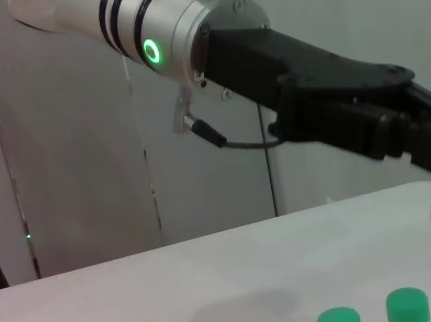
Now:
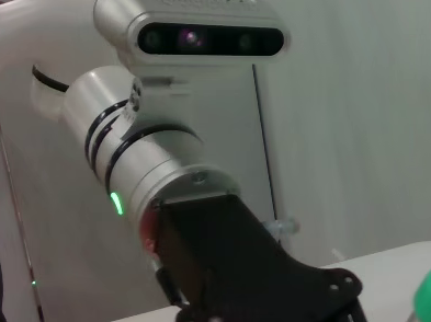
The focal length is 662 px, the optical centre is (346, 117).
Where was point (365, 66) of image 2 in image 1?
[356, 10]
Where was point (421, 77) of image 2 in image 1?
[413, 19]
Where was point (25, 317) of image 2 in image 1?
[21, 268]
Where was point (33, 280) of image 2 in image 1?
[27, 234]
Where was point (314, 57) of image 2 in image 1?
[303, 3]
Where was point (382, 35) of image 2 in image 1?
out of view
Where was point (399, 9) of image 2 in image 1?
out of view
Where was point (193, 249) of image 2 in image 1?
moved
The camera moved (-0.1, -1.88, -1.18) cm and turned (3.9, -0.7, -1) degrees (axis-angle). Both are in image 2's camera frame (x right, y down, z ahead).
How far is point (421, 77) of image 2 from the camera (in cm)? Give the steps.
In image 1: (413, 19)
Lens distortion: small
Corrected for the turn = (413, 19) rotated by (-3.9, 0.7, 1) degrees = (422, 66)
Disparity in y = 66 − 77 = -11 px
Pixels from centre = 66 − 117 = -51 px
Depth = (focal length × move down − pixels from centre × move ahead) / disparity = (662 × (-1.88) − (-51) × (-1.18)) / (-11) = (-1244.56 − 60.18) / (-11) = -1304.74 / (-11) = 118.6 cm
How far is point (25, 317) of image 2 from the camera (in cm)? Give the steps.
In image 1: (21, 268)
Lens distortion: too large to triangulate
Estimated depth ≈ 178.4 cm
